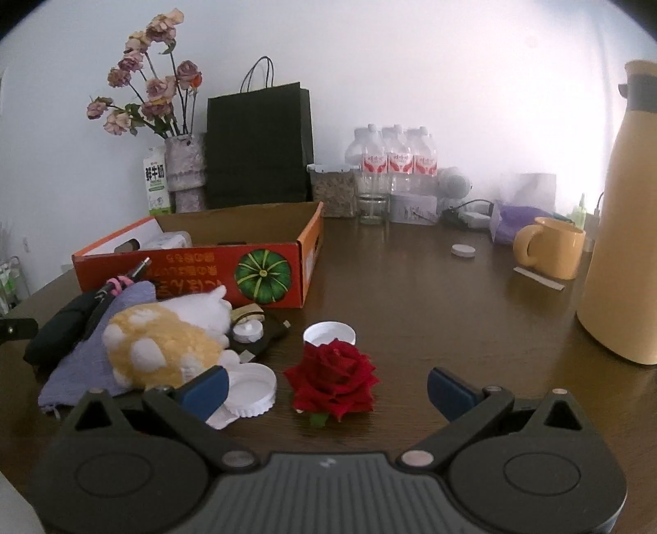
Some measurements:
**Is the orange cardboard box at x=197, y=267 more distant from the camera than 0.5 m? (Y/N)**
N.

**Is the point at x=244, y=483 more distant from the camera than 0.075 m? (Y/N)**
N.

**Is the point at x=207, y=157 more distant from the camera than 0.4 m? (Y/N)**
Y.

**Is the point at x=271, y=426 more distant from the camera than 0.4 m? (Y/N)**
N.

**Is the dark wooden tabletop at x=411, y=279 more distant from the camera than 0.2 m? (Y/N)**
Y.

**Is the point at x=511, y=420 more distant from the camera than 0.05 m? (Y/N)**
Y.

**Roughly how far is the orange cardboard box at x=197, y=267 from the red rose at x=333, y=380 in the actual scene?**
Looks like 0.201 m.

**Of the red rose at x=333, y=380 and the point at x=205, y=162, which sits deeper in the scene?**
The point at x=205, y=162 is deeper.

